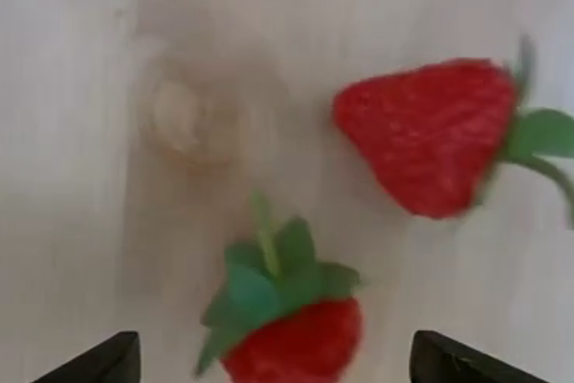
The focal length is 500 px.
**Estimate the left/right move needed to align the gripper with the strawberry at (432, 122). Answer in centimetres. Digits only. Use signs: + is left.**
-3.0

